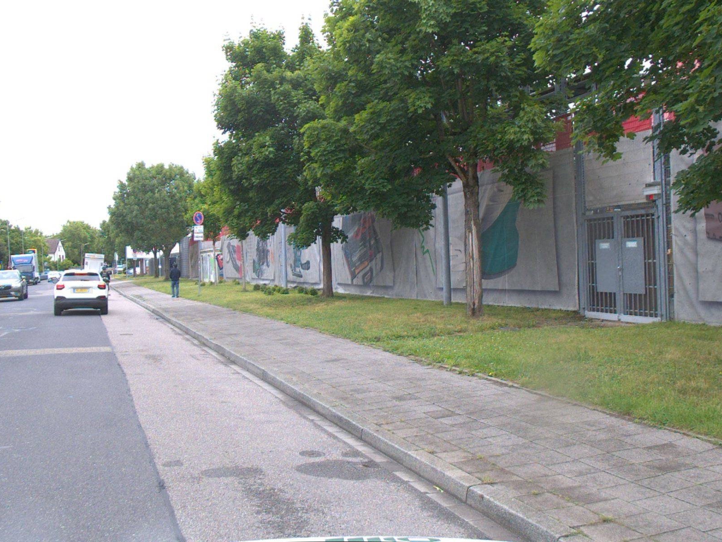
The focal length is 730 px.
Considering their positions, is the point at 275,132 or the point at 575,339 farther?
the point at 275,132

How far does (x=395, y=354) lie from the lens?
1147 cm

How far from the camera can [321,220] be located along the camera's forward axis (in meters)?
22.0

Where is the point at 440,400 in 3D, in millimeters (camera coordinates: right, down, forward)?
(849, 1330, 7854)

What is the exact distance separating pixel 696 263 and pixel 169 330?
1297cm

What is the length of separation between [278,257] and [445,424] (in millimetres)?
32717

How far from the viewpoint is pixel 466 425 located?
6728mm

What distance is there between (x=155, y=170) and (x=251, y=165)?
46.4 meters

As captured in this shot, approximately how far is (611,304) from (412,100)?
5.53m

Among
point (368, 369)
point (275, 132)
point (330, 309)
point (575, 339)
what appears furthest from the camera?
point (275, 132)

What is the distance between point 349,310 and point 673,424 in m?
13.5

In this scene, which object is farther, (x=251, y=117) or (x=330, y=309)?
(x=251, y=117)

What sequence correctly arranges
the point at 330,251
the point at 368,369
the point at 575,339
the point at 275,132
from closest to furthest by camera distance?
the point at 368,369 < the point at 575,339 < the point at 275,132 < the point at 330,251

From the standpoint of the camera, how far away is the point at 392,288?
24835 mm

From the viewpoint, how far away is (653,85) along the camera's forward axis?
894 centimetres

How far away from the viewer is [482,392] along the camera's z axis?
8147mm

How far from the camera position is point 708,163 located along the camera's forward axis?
7674 millimetres

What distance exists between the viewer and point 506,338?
1188 cm

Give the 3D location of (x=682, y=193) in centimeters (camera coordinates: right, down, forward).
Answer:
(392, -90, 896)

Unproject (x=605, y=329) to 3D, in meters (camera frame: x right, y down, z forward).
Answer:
(4.07, 0.92, 12.22)

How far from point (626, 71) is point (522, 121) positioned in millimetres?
5702

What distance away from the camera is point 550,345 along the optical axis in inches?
419
